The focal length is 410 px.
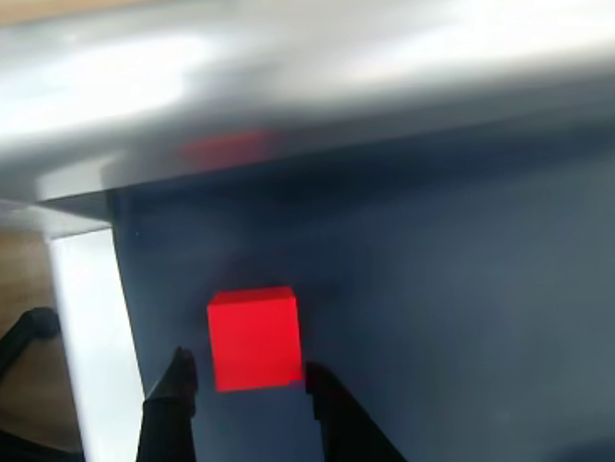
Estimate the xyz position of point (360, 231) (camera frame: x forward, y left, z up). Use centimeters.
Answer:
(16.9, -2.1, -0.1)

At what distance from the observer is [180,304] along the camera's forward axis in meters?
0.159

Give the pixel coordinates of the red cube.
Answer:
(254,338)

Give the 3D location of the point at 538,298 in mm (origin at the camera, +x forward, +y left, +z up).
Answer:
(171, -92, -28)

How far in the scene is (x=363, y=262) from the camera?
6.60 inches

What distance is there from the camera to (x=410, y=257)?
17.0 cm

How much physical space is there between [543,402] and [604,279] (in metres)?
0.055

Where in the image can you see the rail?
[306,71]

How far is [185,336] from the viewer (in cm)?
15.7

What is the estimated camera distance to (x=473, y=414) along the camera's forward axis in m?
0.165

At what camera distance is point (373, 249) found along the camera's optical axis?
0.553ft

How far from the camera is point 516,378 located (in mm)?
168

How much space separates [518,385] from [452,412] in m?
0.029

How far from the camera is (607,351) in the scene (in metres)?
0.172
